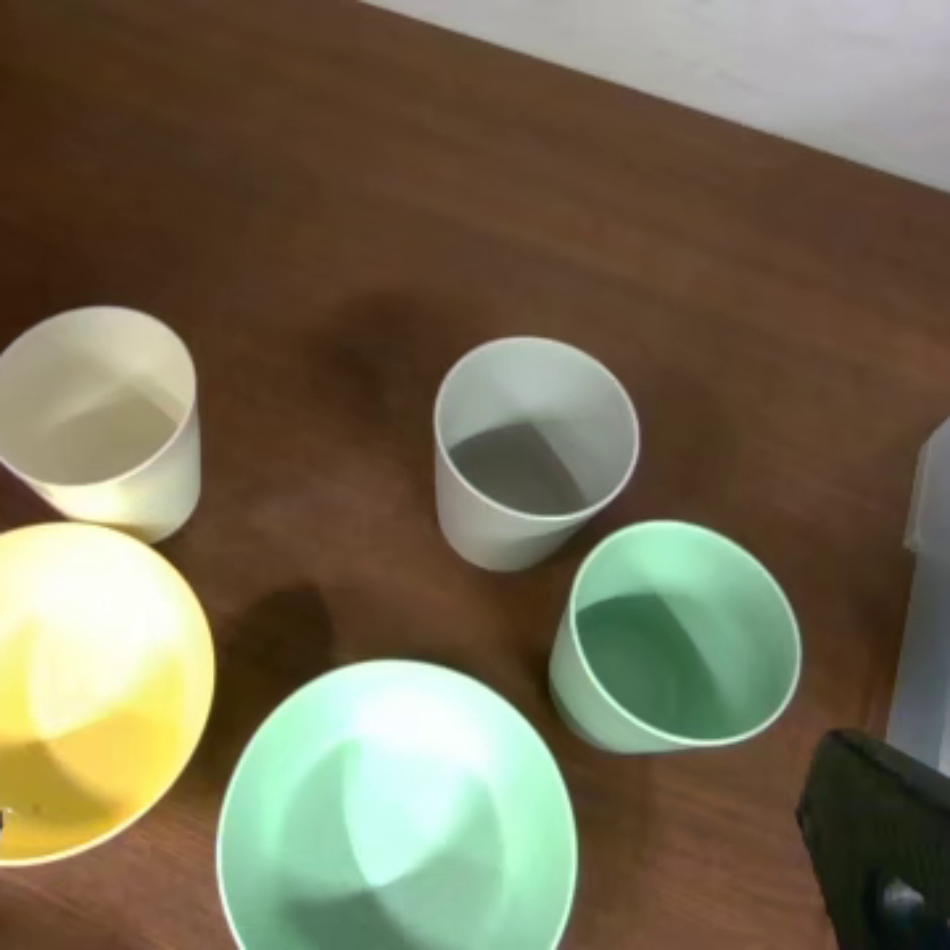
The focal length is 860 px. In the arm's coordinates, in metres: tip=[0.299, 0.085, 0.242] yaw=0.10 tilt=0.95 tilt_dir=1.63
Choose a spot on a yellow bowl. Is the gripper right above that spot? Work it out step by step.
Yellow bowl: at (43, 658)
Going straight down, the gripper lands at: (358, 887)
Gap right in the image ≈ -0.130 m
Gap up in the image ≈ 0.083 m
Image right, in the arm's axes = (cos(yaw), sin(yaw)) = (cos(0.10), sin(0.10)) = (0.995, 0.100)
Image up, in the arm's axes = (-sin(yaw), cos(yaw)) = (-0.100, 0.995)
Move = gap right × image right + gap up × image up = -0.130 × (0.995, 0.100) + 0.083 × (-0.100, 0.995) = (-0.138, 0.070) m
New position = tip + move = (0.299, 0.085) + (-0.138, 0.070) = (0.161, 0.155) m
Distance to move = √((-0.138)² + 0.070²) = 0.155 m
Lined up (within 0.02 m)? 0.155 ≥ 0.02, so no
